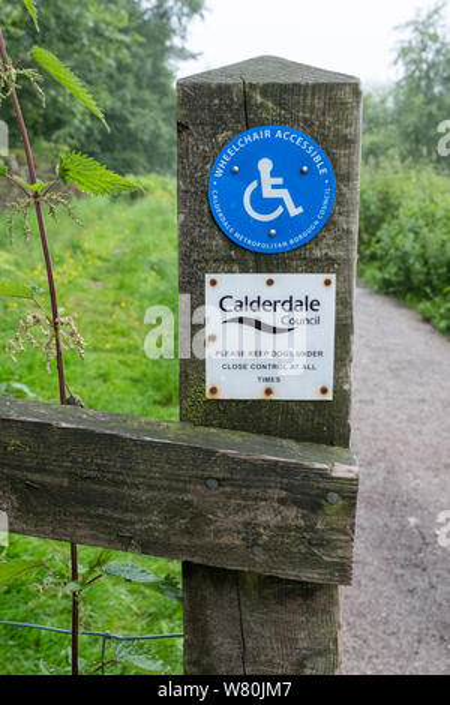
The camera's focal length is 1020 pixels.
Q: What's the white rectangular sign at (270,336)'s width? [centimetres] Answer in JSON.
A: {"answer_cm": 10.0}
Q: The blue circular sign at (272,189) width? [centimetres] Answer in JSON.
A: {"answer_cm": 9.7}
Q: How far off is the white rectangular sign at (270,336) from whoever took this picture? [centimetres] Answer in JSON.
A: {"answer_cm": 79.7}
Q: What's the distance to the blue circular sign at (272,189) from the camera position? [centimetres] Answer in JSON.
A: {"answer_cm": 77.2}
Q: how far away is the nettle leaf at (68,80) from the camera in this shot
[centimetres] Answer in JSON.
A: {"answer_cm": 79.4}
